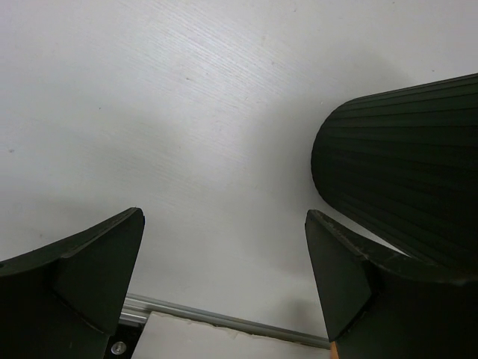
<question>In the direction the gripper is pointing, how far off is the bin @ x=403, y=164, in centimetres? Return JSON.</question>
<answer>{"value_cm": 9.4}</answer>
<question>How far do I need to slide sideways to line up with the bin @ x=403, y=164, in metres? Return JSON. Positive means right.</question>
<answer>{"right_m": 0.155}</answer>
